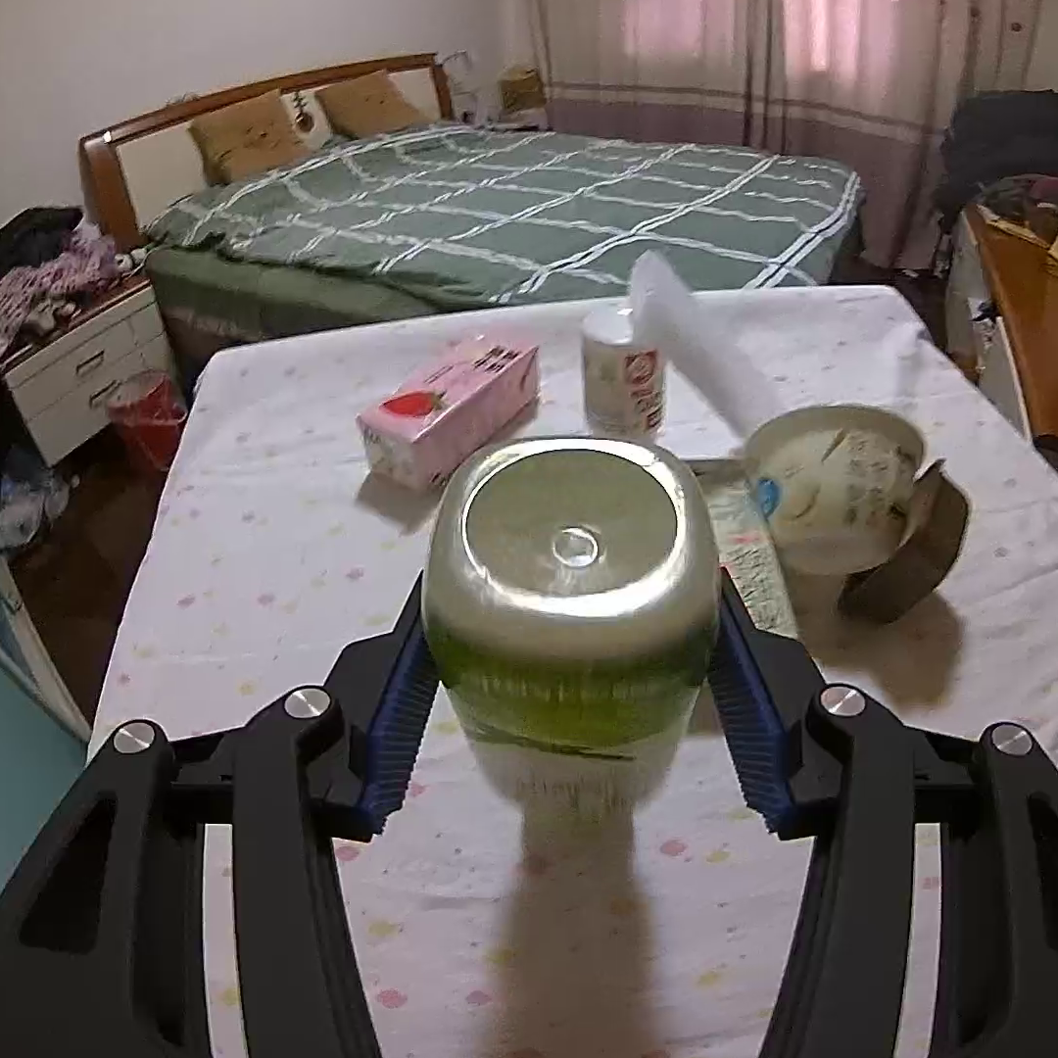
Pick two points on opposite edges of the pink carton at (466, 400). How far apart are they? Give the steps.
Real span ≈ 13.1 cm
Opposite edges: (371, 472), (534, 349)
Span in pixels = √((534 − 371)² + (472 − 349)²) = 204 px
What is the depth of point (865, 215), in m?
2.576
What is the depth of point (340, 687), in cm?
8.2
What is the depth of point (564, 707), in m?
0.092
